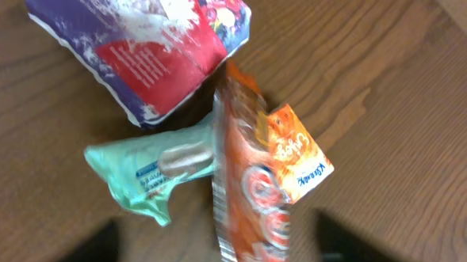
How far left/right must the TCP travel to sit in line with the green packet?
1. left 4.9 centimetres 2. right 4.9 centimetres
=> 1.
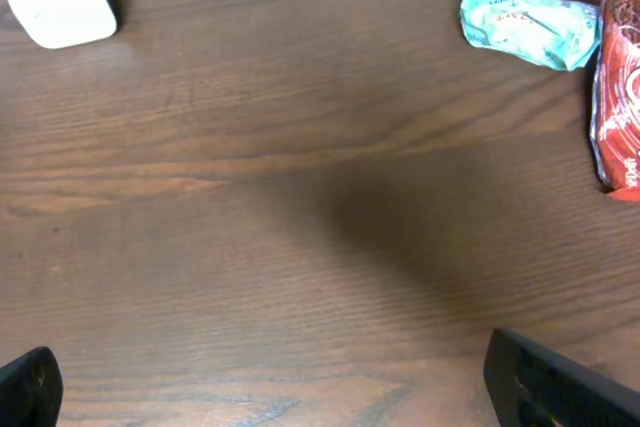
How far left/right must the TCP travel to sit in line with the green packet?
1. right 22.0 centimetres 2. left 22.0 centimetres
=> 1.
